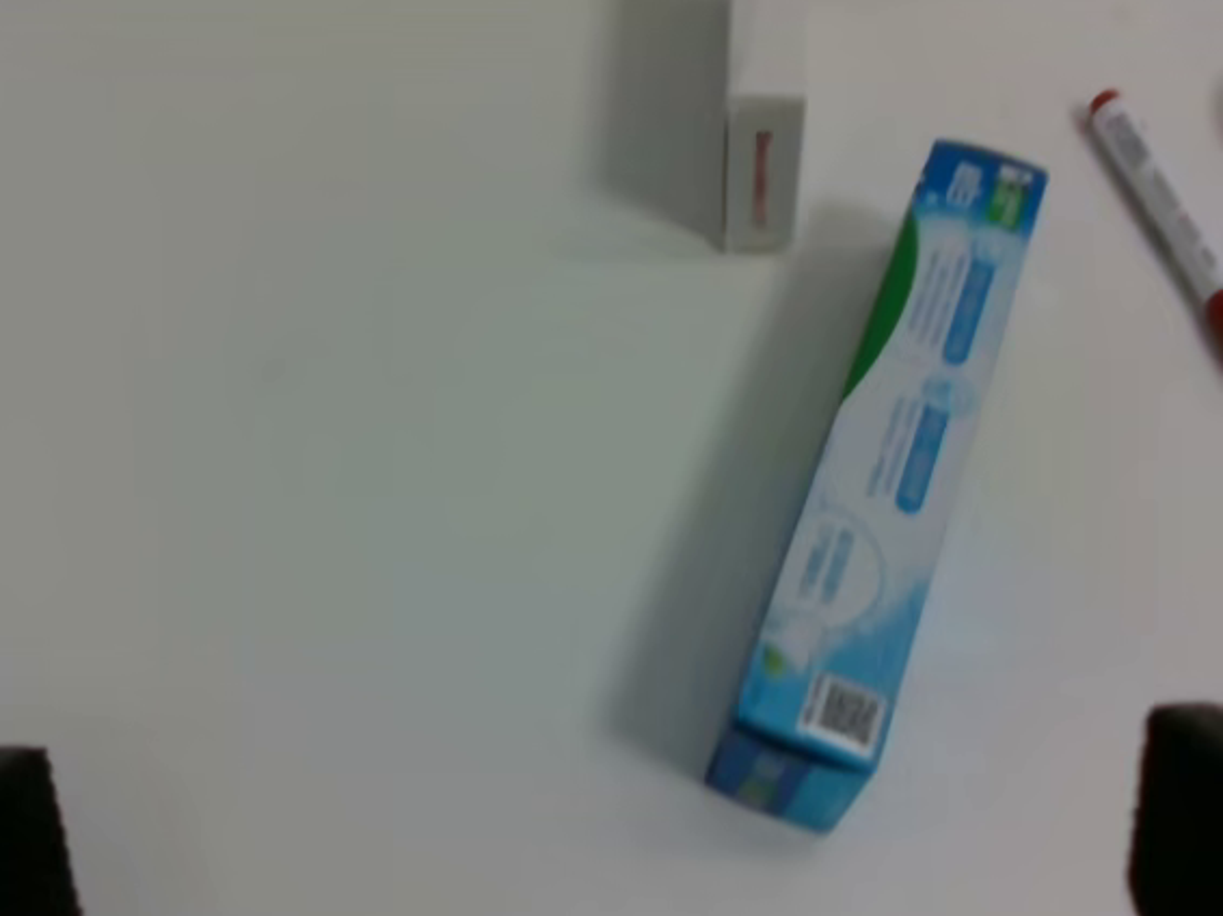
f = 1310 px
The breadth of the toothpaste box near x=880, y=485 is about 1.6 in.
